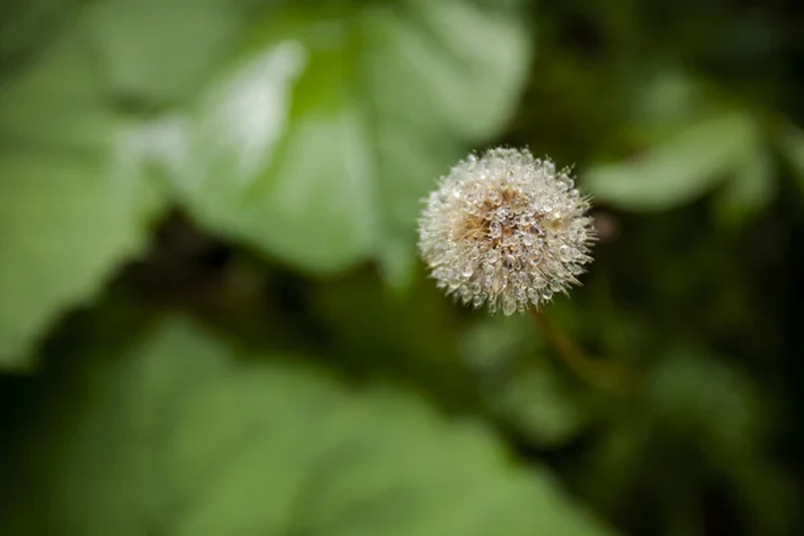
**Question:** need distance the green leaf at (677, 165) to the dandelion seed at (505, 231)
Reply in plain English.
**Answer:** In the real scene, the green leaf at (677, 165) and the dandelion seed at (505, 231) are separated by 11.0 cm, point to point.

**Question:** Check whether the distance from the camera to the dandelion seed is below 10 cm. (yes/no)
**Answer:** no

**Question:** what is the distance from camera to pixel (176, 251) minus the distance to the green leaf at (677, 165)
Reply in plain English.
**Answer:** Relative to the camera, pixel (176, 251) is deeper than the green leaf at (677, 165) by 8.9 cm.

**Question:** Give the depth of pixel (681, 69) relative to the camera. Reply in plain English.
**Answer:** The estimated depth of pixel (681, 69) from the camera is 37.4 cm.

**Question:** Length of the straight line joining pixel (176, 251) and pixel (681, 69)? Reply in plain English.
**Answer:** The estimated distance from pixel (681, 69) to pixel (176, 251) is 18.0 cm.

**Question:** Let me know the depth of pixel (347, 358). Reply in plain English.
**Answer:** Pixel (347, 358) is at a depth of 39.6 cm.

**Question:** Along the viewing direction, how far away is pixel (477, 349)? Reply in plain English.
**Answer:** From where the picture was taken, pixel (477, 349) is about 37.4 cm away.

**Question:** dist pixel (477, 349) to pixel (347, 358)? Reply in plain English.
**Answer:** Pixel (477, 349) and pixel (347, 358) are 4.7 cm apart.

